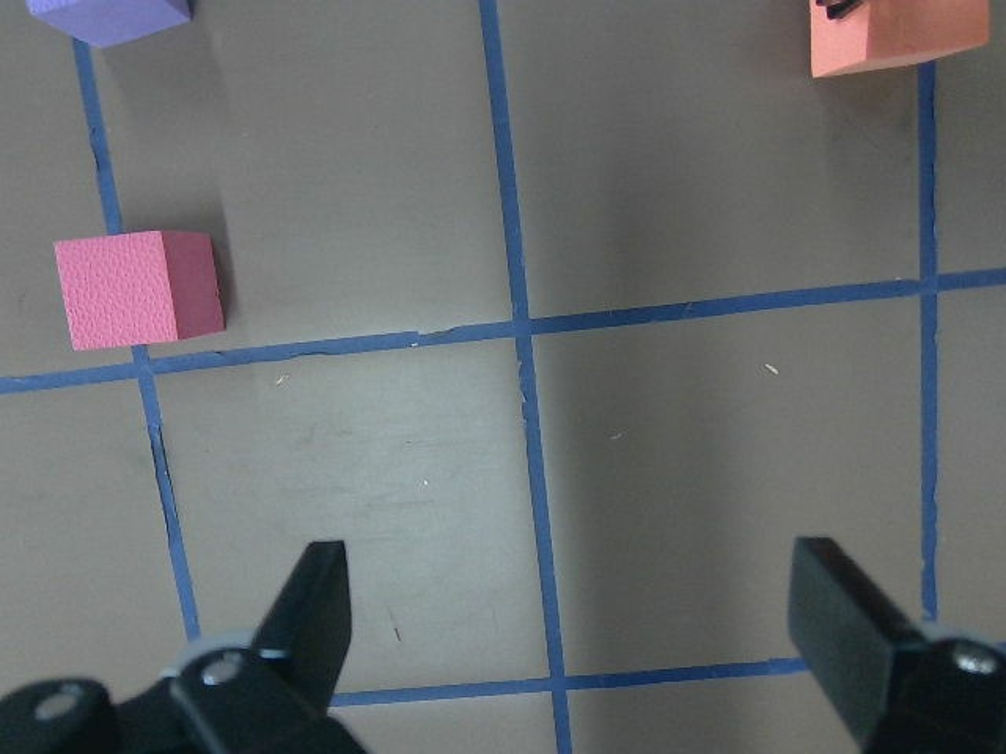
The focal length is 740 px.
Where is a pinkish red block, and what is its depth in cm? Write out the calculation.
Location: (137, 289)
Edge pixels: (133, 233), (145, 342)
Apparent span = √((145 - 133)² + (342 - 233)²) = 110 px
Physical span ≈ 5.8 cm
Depth = focal length · physical span / apparent span = 740 · 5.8 / 110 = 39.0 cm
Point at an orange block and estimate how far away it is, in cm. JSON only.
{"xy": [885, 32], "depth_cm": 35.0}
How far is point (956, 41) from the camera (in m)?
0.350
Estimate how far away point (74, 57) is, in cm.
42.8
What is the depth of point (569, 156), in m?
0.426
